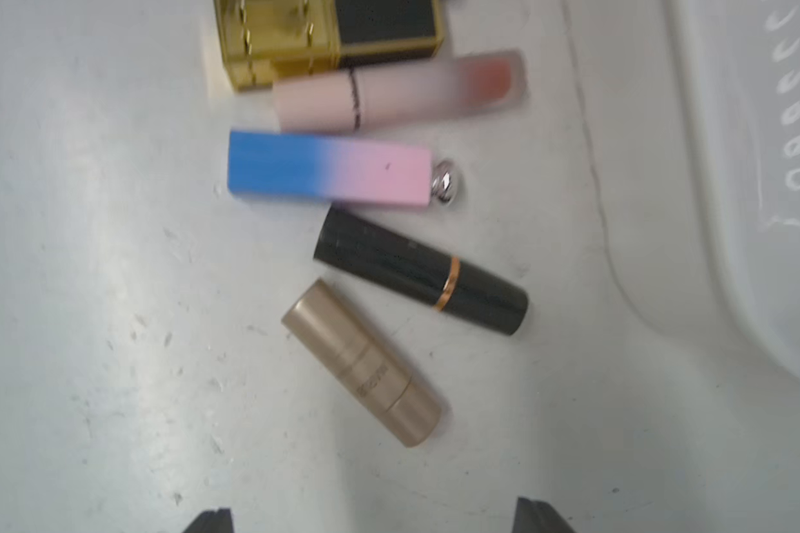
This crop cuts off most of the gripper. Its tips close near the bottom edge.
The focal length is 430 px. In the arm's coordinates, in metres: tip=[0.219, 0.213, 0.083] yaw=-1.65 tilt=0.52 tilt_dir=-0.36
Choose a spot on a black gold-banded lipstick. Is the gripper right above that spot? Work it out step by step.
Black gold-banded lipstick: at (359, 248)
Going straight down, the gripper lands at: (322, 418)
Error right in the picture ≈ 0.010 m
Error up in the picture ≈ 0.061 m
Picture right, in the arm's axes = (cos(yaw), sin(yaw)) = (cos(-1.65), sin(-1.65)) = (-0.079, -0.997)
Picture up, in the arm's axes = (-sin(yaw), cos(yaw)) = (0.997, -0.079)
Move = error right × picture right + error up × picture up = 0.010 × (-0.079, -0.997) + 0.061 × (0.997, -0.079) = (0.060, -0.015) m
Target = tip + move = (0.219, 0.213) + (0.060, -0.015) = (0.279, 0.198) m
Length of the move = √(0.060² + (-0.015)²) = 0.062 m
Lined up (within 0.02 m)? 0.062 ≥ 0.02, so no
